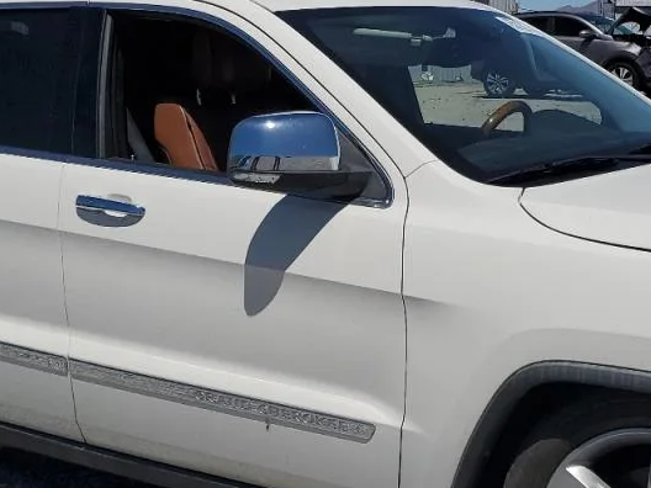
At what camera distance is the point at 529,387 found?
2.93 m

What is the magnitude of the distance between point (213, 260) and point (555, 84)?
4.34 ft

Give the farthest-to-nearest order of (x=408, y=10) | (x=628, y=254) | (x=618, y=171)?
(x=408, y=10)
(x=618, y=171)
(x=628, y=254)

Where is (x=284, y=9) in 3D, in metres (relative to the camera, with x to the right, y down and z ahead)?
(-0.11, -0.68, 3.72)

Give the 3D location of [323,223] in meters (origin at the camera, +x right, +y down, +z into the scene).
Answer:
(0.00, -0.05, 3.30)

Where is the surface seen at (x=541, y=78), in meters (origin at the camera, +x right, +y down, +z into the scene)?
(0.70, -0.53, 4.06)

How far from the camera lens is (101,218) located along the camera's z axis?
148 inches

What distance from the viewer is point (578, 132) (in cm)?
374

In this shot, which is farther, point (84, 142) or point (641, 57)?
point (641, 57)

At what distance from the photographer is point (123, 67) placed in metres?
3.99

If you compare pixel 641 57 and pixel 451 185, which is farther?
pixel 641 57

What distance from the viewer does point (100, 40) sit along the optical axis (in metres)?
4.00

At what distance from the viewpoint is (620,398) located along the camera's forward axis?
285 cm

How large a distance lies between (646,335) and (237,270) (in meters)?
1.18

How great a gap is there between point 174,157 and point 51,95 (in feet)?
1.51

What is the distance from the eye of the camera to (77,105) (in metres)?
3.98

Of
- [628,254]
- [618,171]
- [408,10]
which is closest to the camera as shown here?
[628,254]

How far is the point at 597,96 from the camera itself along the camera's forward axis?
4121 mm

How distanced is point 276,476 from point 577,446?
0.92 m

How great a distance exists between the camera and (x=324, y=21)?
3.73 metres

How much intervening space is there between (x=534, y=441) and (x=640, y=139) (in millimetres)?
1213

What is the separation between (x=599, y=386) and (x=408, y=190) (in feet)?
2.35
